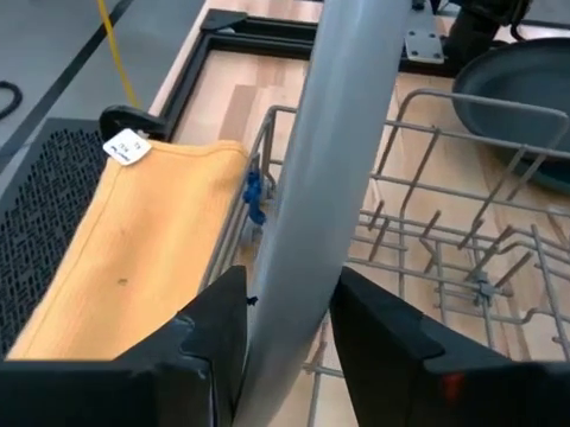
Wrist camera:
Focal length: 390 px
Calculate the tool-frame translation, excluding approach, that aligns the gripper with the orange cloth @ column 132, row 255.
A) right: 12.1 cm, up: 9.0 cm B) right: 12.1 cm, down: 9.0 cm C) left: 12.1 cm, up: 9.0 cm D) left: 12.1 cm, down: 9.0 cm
D
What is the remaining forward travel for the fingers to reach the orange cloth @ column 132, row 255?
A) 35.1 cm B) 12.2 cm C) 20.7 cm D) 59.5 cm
C
